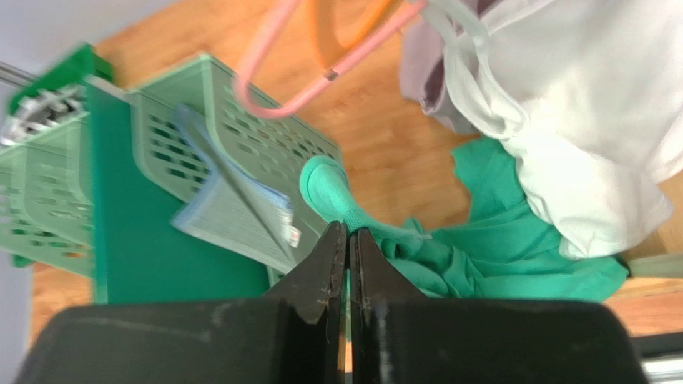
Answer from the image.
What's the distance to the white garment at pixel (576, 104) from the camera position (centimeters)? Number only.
31.5

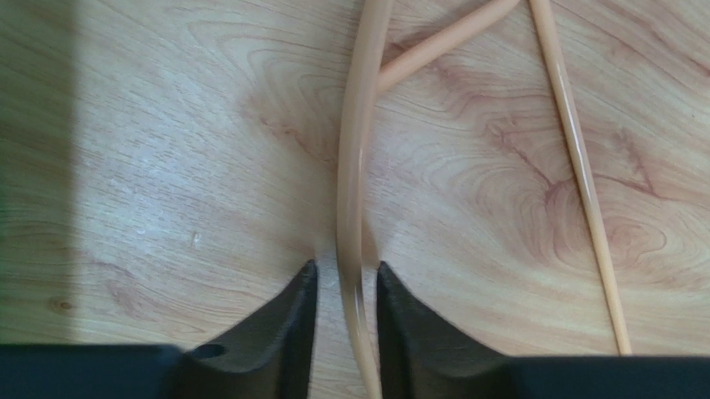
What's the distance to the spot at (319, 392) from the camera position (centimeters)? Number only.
17.3

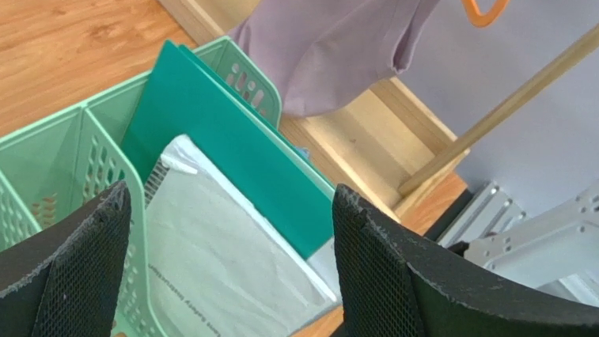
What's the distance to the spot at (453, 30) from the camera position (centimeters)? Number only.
84.7

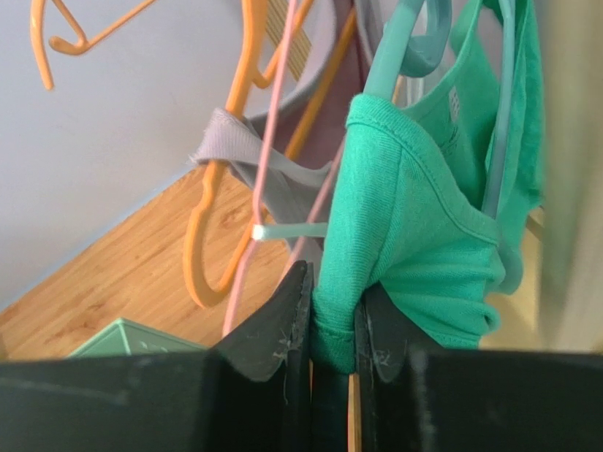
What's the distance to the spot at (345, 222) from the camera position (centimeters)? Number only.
11.4

